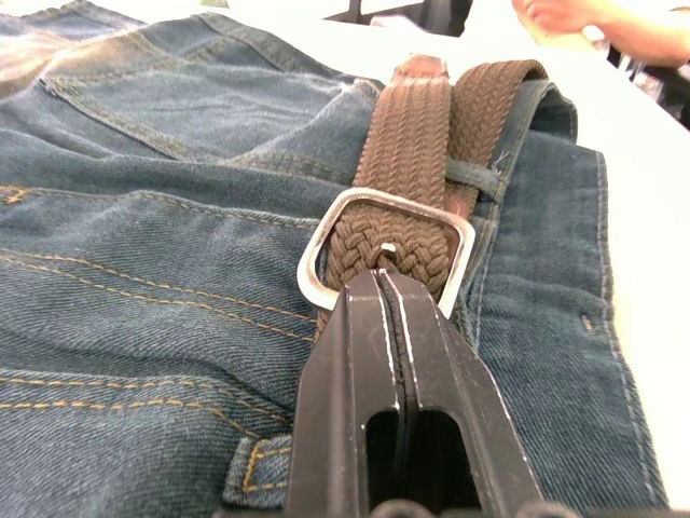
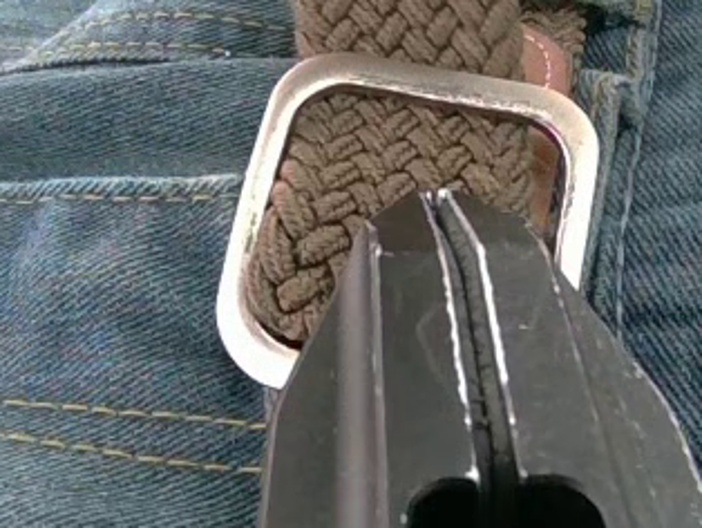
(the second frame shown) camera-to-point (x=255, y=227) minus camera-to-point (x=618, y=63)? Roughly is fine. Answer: That's about -21 mm.
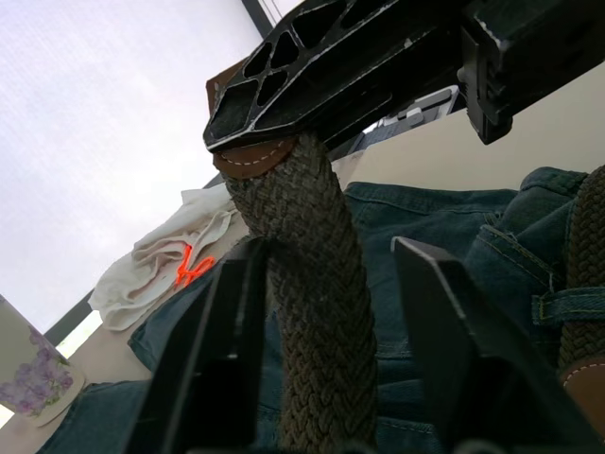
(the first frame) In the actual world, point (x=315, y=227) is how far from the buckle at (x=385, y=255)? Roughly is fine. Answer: ~37 mm
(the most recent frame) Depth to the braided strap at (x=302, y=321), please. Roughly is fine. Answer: Its depth is about 105 mm.
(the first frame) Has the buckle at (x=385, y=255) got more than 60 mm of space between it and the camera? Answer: Yes
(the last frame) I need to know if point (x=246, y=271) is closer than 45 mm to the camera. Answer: No
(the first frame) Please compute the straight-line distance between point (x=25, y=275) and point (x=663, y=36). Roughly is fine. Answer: Best guess: 579 mm.
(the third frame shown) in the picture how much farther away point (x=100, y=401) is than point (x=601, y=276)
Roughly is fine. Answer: By about 174 mm.
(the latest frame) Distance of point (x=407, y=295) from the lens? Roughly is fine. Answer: The camera is 89 mm from point (x=407, y=295).
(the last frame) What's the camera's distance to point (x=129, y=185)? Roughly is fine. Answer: Roughly 864 mm.
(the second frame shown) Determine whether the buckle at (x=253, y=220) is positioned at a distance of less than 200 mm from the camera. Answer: Yes
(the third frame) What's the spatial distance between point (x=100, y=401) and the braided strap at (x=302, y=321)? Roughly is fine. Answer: Around 330 mm, point to point.
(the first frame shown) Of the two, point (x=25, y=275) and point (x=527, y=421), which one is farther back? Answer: The farther one is point (x=25, y=275).
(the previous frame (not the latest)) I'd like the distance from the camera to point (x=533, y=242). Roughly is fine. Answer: Roughly 81 mm.
